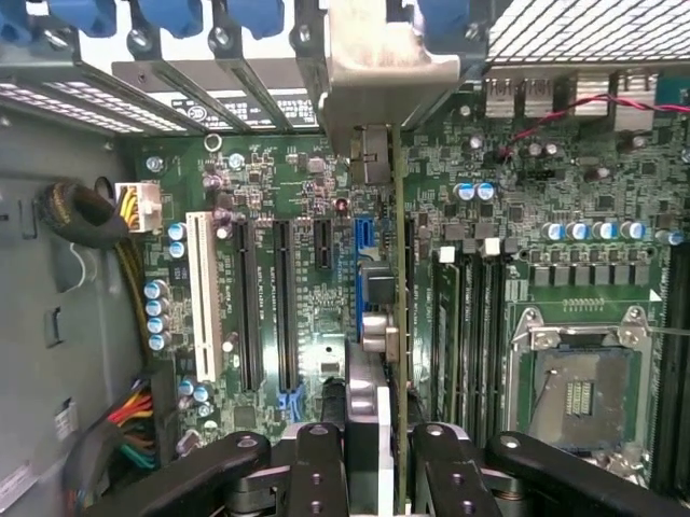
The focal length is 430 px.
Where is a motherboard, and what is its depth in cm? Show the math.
Position in the image: (537, 247)
Endpoints: (144, 251), (666, 280)
Size in the image = √((666 − 144)² + (280 − 251)²) = 523 px
Actual size ≈ 27.4 cm
Depth = focal length × actual size / size in the image = 430 × 27.4 / 523 = 22.5 cm
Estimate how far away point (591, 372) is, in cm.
22.5
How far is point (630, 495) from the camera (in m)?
0.078
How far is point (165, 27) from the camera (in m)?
0.096
